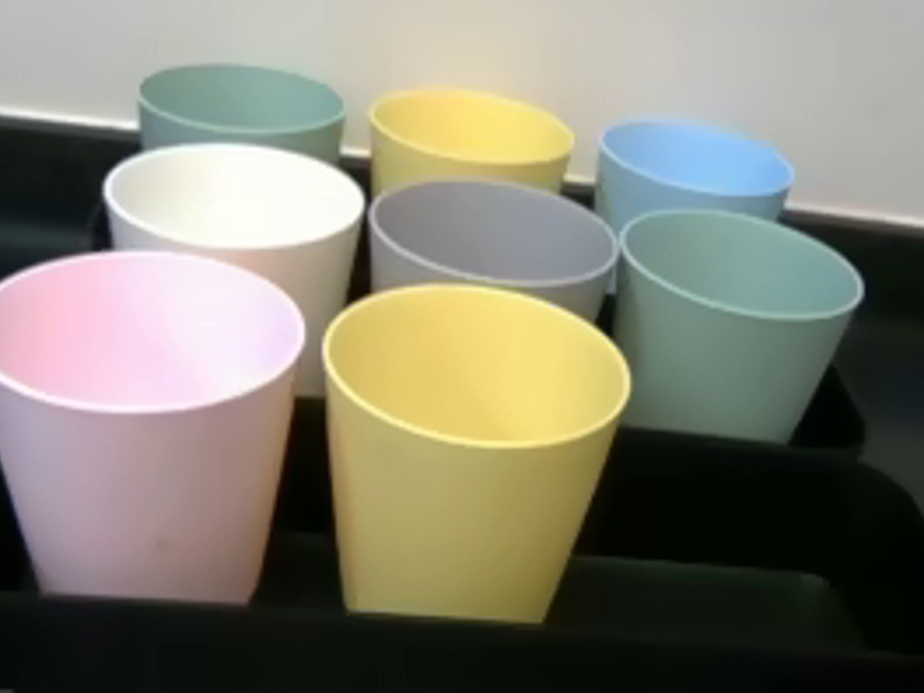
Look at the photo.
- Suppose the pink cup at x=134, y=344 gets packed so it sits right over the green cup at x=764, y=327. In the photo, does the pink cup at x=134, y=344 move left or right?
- right
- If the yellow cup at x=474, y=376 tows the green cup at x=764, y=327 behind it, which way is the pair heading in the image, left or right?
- left
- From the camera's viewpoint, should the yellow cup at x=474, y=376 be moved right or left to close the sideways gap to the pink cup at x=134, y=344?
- left
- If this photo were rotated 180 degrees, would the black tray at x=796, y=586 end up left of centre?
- yes
